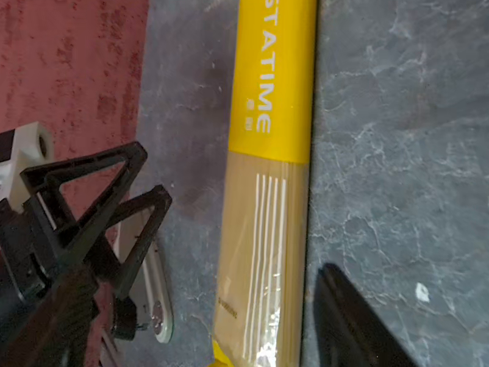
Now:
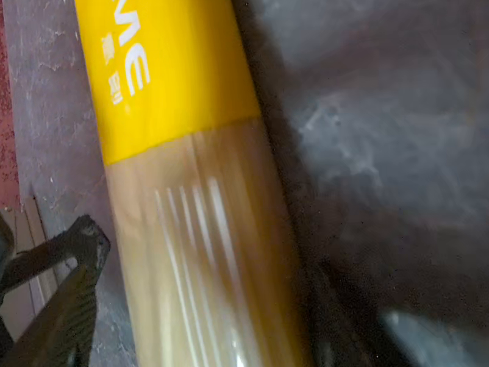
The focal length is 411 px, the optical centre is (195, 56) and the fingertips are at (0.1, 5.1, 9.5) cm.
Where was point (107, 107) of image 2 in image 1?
[240, 128]
